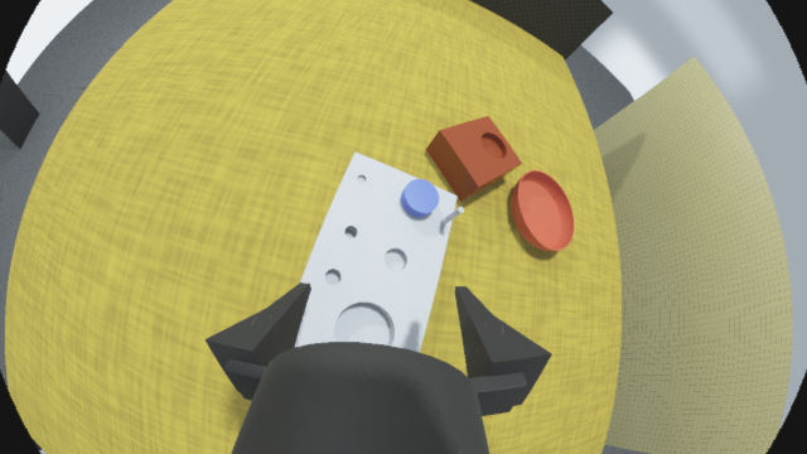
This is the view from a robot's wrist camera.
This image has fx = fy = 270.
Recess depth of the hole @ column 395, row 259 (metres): 0.006
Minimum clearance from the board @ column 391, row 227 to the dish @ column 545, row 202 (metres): 0.068
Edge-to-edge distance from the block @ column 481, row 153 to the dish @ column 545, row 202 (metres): 0.011
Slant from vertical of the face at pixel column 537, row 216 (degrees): 90
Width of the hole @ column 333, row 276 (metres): 0.011
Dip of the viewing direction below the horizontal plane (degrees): 65
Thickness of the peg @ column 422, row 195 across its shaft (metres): 0.028
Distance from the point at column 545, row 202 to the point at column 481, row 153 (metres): 0.112
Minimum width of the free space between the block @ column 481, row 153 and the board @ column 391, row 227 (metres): 0.013
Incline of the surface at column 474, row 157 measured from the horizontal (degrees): 0
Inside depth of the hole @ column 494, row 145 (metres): 0.008
